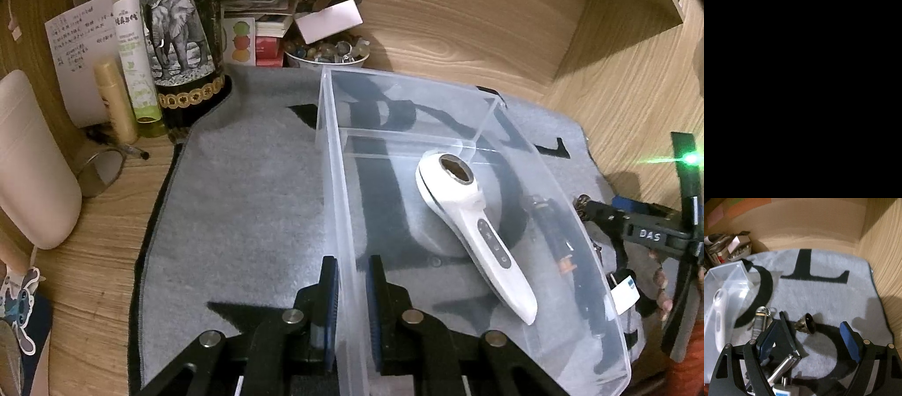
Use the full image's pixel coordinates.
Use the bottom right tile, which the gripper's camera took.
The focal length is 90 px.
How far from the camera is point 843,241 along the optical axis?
0.283 metres

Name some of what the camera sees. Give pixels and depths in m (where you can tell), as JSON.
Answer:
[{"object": "small brass bell", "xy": [806, 323], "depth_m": 0.139}, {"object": "mat", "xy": [827, 292], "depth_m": 0.196}, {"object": "white plug", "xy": [782, 391]}, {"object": "bin", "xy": [725, 283]}]

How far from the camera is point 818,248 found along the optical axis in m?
0.324

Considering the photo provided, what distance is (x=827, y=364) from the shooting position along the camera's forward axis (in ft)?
0.373

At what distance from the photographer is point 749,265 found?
271 mm

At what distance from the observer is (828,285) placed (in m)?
0.206

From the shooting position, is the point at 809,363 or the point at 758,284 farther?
the point at 758,284

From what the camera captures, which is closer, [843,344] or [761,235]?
[843,344]

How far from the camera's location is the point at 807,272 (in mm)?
233

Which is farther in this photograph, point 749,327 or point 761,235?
point 761,235

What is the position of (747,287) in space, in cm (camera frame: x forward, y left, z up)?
(20.8, 14.0, 2.5)

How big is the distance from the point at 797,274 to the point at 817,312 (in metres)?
0.114

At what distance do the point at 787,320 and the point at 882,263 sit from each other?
0.252 metres

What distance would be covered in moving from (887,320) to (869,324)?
5.5 centimetres

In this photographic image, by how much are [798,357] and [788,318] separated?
0.072 m

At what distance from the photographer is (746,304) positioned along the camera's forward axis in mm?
187

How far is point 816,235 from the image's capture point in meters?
0.286

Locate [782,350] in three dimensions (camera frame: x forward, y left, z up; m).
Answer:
(0.132, 0.035, -0.087)
